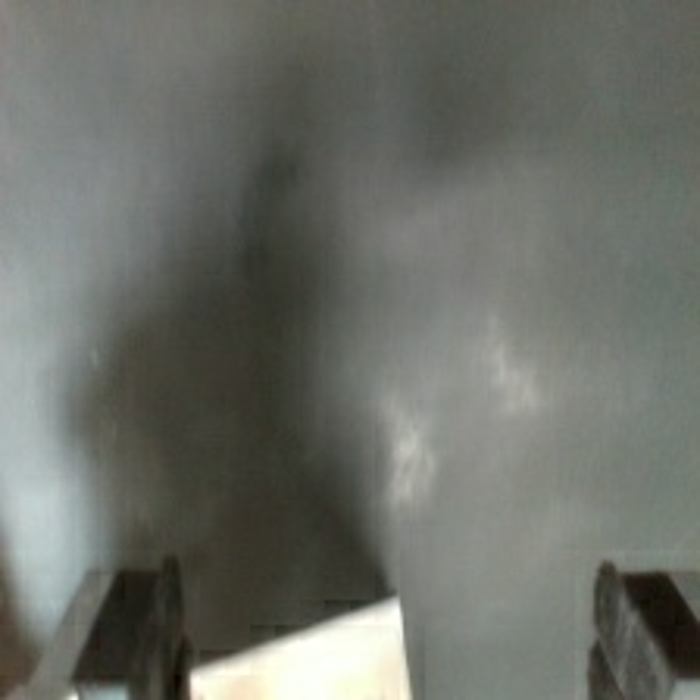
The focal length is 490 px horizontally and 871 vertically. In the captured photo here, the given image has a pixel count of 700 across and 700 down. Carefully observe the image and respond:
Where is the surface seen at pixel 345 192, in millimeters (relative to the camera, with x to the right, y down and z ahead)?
(-2, -19, 111)

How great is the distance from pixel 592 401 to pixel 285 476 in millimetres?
83

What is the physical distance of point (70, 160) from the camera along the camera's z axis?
10.3 centimetres

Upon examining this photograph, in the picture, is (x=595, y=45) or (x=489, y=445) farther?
(x=489, y=445)

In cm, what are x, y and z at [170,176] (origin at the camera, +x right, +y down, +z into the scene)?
(-4.0, -2.0, 10.6)

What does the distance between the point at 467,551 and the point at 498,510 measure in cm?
1.1

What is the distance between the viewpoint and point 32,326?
11.2 cm

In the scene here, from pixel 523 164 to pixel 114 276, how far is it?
94 millimetres

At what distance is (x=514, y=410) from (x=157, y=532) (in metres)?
0.096

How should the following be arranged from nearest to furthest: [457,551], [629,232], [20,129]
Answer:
[20,129]
[629,232]
[457,551]

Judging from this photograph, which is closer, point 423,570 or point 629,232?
point 629,232

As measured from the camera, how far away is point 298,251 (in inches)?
4.48

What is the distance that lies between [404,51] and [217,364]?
59mm

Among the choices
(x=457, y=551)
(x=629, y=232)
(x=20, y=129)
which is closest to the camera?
(x=20, y=129)

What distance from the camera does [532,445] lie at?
0.135m

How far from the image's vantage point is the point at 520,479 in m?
0.138

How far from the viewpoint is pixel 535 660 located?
158 mm

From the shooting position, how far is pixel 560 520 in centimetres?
14.3

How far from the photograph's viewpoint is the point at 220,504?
5.10 inches

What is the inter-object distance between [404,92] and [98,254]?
2.76 inches

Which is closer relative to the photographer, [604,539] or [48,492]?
[48,492]

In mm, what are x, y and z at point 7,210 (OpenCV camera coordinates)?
(-74, -16, 105)

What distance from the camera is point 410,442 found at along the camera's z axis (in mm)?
131
